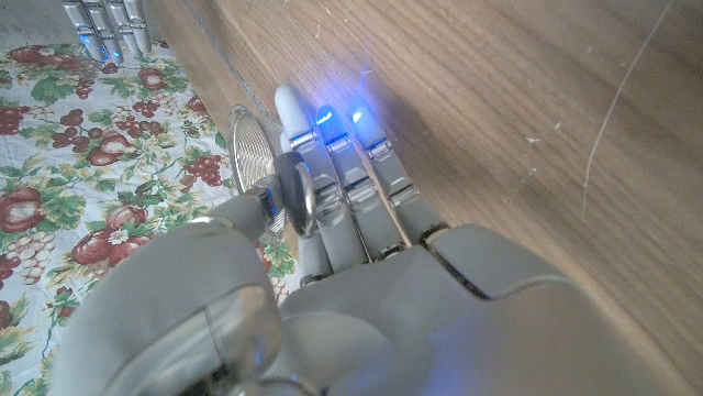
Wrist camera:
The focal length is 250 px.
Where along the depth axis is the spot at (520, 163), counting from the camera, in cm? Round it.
Roughly 14 centimetres.
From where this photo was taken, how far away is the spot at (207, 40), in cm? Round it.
Roughly 46 centimetres.
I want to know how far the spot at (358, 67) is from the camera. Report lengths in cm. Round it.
Roughly 20 centimetres.
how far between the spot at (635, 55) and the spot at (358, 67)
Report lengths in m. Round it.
Roughly 0.16 metres.
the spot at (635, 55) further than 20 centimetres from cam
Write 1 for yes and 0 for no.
0
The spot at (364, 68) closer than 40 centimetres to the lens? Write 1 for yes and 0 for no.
1
